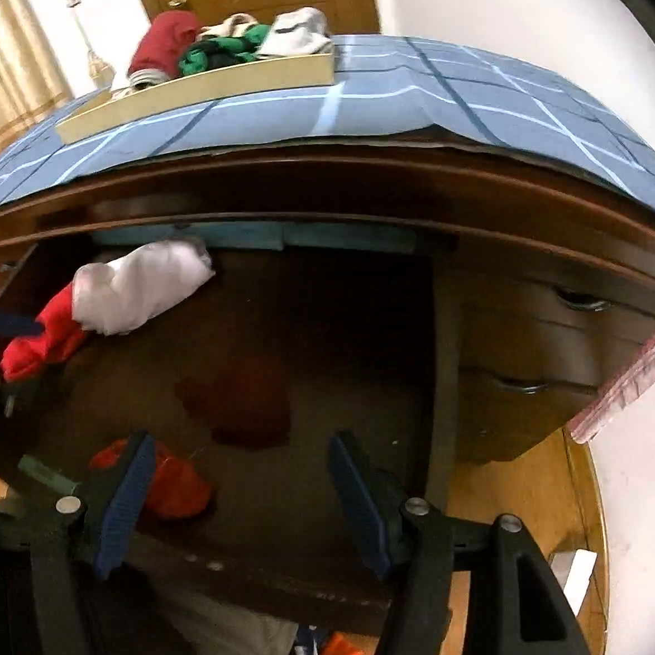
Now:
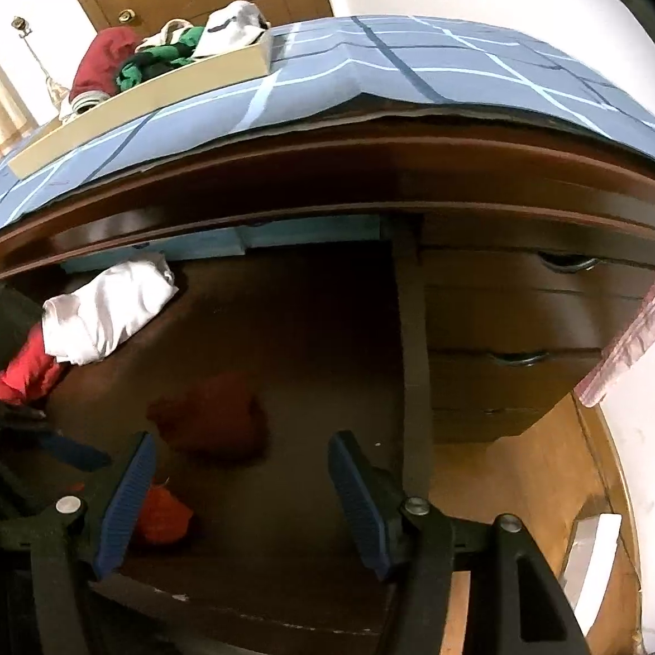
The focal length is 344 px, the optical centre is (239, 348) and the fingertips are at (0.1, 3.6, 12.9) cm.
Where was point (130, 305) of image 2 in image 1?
[165, 283]
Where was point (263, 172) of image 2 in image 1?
[329, 177]
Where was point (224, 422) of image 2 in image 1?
[249, 407]
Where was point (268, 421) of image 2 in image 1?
[292, 412]
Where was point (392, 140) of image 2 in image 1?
[450, 170]
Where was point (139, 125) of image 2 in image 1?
[202, 111]
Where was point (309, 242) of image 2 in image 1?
[343, 247]
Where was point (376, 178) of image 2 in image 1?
[426, 199]
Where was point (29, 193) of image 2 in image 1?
[80, 158]
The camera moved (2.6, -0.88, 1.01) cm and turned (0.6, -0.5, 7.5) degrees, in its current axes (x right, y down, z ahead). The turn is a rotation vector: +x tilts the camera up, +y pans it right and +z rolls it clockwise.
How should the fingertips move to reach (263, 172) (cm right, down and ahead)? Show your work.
In image 1: (329, 177)
Lens distortion: too large to triangulate
Estimated depth ≈ 15.2 cm
Right of the camera ≈ 1.1 cm
Down from the camera ≈ -8.6 cm
From the fingertips = (right, down, depth) − fingertips = (1.1, -8.6, 15.2) − (0.1, 3.6, 12.9) = (1.0, -12.2, 2.3) cm
Is that point where the fingertips would close? no
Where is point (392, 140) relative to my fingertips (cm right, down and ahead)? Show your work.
In image 1: (450, 170)
Lens distortion: too large to triangulate
Estimated depth ≈ 11.8 cm
Right of the camera ≈ 6.6 cm
Down from the camera ≈ -9.0 cm
From the fingertips = (right, down, depth) − fingertips = (6.6, -9.0, 11.8) − (0.1, 3.6, 12.9) = (6.5, -12.6, -1.1) cm
Is that point where the fingertips would close? no
